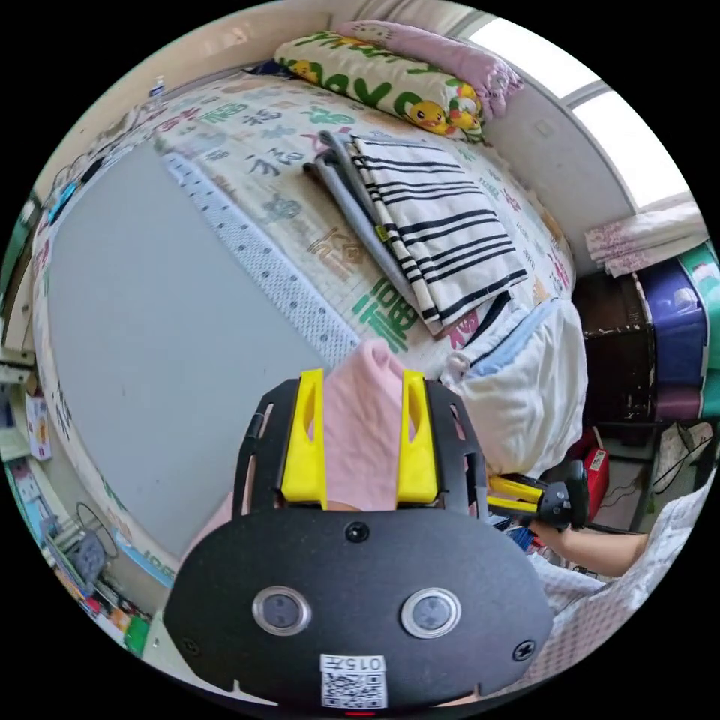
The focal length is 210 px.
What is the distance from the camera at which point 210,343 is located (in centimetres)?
24.0

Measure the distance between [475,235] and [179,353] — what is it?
0.531 m

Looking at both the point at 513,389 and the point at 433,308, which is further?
the point at 433,308

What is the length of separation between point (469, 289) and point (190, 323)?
0.445m

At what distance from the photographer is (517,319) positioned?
31.2cm

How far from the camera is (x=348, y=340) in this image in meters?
0.301

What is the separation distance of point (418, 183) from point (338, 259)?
0.752ft

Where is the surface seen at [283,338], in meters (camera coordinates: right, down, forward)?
(-0.108, -0.038, 0.272)

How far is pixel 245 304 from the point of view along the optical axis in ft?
0.848

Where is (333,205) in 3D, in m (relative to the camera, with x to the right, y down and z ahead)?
(-0.053, -0.287, 0.306)

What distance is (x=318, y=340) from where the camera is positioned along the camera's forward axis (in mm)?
287

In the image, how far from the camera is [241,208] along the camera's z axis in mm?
261

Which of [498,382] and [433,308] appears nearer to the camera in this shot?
[498,382]

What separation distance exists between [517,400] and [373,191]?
0.396 meters

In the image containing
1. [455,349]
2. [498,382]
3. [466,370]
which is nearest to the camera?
[498,382]

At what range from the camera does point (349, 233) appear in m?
0.312

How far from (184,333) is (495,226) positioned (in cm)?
59.6

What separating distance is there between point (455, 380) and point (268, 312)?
29.2 cm

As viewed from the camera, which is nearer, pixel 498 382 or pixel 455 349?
pixel 498 382

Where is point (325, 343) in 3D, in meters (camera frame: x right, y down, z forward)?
(-0.053, -0.033, 0.290)

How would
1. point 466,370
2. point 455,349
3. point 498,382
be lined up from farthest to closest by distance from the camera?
point 455,349 > point 466,370 > point 498,382

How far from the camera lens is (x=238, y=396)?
0.812ft

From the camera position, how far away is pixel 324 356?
287mm
